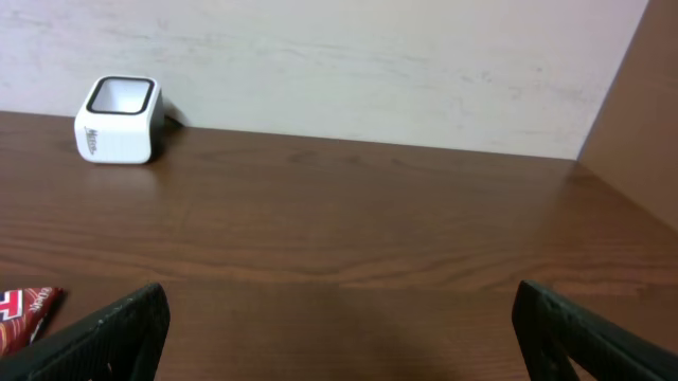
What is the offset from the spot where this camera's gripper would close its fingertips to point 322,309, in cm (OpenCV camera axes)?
(-1.1, 6.4, 18.7)

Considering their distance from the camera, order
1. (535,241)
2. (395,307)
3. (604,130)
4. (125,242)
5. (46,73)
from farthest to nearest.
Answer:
1. (604,130)
2. (46,73)
3. (535,241)
4. (125,242)
5. (395,307)

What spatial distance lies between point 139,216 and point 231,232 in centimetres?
10.1

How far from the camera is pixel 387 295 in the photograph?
303mm

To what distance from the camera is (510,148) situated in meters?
0.608

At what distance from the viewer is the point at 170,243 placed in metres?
0.330

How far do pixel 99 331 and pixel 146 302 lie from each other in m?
0.015

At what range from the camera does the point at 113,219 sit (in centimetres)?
35.1

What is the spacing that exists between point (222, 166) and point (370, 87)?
25.9cm

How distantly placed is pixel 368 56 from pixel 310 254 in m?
0.334

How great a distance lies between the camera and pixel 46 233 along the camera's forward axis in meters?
0.324

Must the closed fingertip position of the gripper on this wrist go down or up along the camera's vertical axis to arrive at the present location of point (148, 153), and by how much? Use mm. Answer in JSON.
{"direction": "up", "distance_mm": 80}

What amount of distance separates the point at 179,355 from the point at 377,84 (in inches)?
17.84

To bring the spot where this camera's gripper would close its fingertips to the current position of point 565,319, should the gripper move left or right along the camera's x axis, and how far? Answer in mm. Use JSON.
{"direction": "right", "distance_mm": 51}

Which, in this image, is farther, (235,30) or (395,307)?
(235,30)

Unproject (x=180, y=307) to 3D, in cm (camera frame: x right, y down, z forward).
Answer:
(-12.3, 9.4, 27.0)

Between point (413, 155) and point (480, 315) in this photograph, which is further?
point (413, 155)

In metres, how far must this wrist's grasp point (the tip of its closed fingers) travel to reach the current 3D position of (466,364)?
0.210

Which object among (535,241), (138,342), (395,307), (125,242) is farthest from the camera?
(535,241)

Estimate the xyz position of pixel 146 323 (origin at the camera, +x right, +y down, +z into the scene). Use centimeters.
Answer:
(-4.6, 3.3, 8.3)

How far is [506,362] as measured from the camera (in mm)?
258

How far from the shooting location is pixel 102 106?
44.1 centimetres

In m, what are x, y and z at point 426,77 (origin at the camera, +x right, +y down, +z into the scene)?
(0.143, -0.177, 0.543)

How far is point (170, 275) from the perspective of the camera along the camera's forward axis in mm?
297

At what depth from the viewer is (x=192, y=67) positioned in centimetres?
52.3

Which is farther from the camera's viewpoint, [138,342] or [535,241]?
[535,241]

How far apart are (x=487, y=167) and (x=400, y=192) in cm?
18.9
